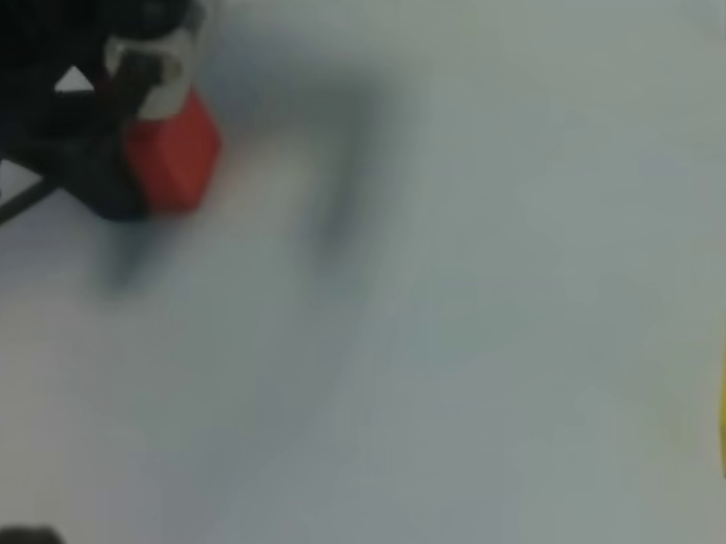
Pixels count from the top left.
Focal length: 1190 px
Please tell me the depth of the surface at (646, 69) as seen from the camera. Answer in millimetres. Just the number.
484
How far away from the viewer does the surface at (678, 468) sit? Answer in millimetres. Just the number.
377
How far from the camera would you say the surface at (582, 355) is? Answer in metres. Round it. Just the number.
0.41
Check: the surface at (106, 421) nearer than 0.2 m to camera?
nope
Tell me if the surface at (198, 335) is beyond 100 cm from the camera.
nope
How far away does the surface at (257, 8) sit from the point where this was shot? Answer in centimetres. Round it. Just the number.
57
